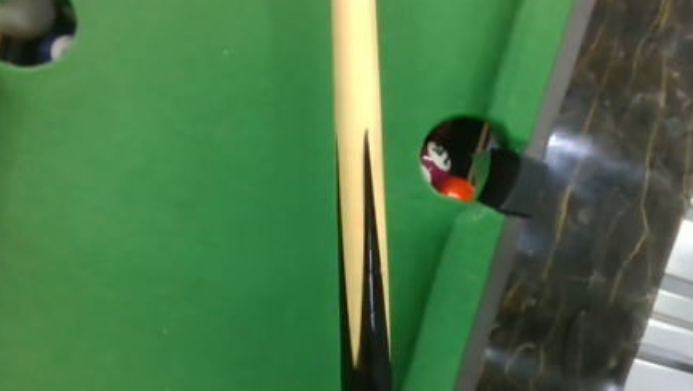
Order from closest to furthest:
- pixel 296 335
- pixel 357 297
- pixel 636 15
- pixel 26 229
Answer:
pixel 357 297 → pixel 26 229 → pixel 296 335 → pixel 636 15

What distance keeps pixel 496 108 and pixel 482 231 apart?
4.9 centimetres

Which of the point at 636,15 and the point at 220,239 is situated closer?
the point at 220,239

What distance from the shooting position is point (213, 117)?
279 mm

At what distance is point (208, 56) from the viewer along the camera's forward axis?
277 millimetres

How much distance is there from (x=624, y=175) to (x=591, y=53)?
0.210 feet

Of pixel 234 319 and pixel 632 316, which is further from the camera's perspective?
pixel 632 316

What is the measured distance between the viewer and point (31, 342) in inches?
10.84

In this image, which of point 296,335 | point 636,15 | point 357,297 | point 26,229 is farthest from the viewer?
point 636,15

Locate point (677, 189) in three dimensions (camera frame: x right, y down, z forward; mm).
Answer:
(173, -3, 371)

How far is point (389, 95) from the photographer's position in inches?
11.37

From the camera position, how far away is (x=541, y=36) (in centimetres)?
27.9

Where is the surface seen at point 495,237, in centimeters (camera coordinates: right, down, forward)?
(5.9, 1.7, 28.2)

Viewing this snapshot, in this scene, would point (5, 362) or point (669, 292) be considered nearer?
point (5, 362)

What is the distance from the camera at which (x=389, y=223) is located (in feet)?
0.965

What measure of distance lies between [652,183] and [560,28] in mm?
131

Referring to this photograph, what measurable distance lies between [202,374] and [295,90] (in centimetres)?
11.7

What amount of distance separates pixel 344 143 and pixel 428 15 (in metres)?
0.135

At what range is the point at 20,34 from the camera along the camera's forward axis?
0.932 feet

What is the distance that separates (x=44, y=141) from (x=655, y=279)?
0.299 metres

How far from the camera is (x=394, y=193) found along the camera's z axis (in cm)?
29.3

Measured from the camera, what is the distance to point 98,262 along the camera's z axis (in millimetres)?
277

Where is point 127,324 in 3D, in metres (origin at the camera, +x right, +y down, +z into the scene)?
(-0.084, 0.049, 0.280)
